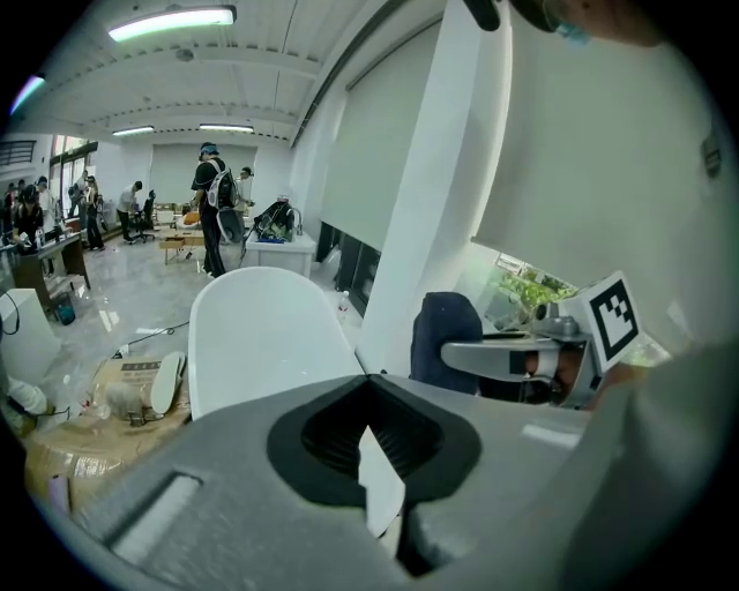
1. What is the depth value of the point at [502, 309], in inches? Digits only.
26.6
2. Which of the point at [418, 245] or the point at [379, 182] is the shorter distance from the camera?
point at [418, 245]
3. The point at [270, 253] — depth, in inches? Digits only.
45.8
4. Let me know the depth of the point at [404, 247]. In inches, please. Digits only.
20.1
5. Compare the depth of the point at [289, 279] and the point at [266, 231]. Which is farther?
point at [266, 231]
